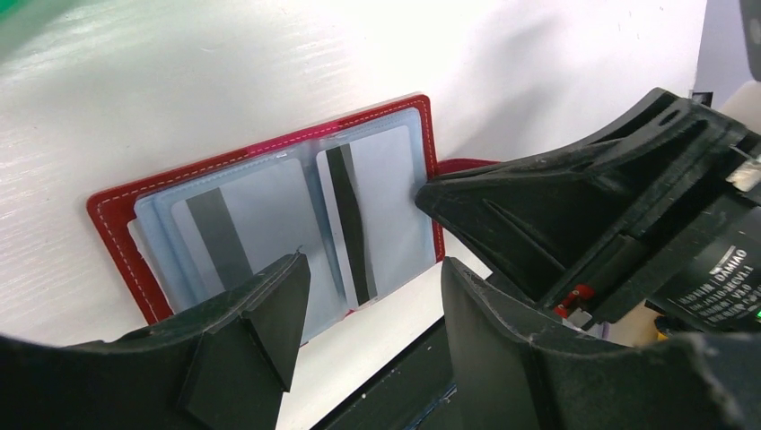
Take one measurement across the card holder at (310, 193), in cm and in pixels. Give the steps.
Actual size ≈ 13.7 cm
Edges: (130, 288), (413, 201)
Size in pixels = √((413 - 130)² + (288 - 201)²) = 296 px
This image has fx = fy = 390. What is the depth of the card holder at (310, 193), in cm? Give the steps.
Distance from the camera = focal length × actual size / size in pixels = 390 × 13.7 / 296 = 18.1 cm
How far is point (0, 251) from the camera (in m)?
0.12
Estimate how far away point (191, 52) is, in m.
0.14
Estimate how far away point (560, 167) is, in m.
0.17
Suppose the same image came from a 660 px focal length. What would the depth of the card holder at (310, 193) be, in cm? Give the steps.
Distance from the camera = focal length × actual size / size in pixels = 660 × 13.7 / 296 = 30.5 cm
